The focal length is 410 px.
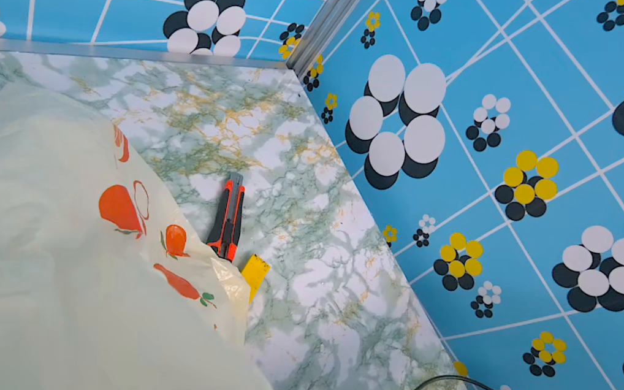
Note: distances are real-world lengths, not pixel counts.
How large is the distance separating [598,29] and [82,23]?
69.0 centimetres

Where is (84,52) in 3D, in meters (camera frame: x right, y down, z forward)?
(-0.327, -0.191, 0.575)

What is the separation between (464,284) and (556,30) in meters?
0.381

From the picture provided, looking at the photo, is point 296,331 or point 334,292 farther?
point 334,292

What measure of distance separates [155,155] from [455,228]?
502mm

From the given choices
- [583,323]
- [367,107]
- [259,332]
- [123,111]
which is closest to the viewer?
[259,332]

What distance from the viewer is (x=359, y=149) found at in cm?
83.9

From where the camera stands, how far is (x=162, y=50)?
686mm

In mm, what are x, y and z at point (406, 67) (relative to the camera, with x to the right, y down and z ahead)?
(161, -207, 750)

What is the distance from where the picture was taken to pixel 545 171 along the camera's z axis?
629 millimetres

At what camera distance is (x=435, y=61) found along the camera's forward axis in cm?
71.6

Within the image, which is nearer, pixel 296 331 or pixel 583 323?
pixel 296 331

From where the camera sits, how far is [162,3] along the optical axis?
2.030 feet

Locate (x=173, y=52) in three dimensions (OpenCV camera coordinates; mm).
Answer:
(-240, -227, 699)

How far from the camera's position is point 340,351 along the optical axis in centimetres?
57.1

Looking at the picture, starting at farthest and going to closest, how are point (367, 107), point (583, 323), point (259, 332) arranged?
point (367, 107) > point (583, 323) > point (259, 332)

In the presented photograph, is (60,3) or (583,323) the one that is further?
(583,323)

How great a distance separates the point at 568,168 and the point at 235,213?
0.466 metres

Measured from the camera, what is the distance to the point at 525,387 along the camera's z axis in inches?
26.79

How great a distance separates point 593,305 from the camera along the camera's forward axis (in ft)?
1.993

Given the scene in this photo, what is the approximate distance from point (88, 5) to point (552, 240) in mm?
729

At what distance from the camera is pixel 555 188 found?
0.622 meters

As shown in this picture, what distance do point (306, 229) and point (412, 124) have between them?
0.887ft
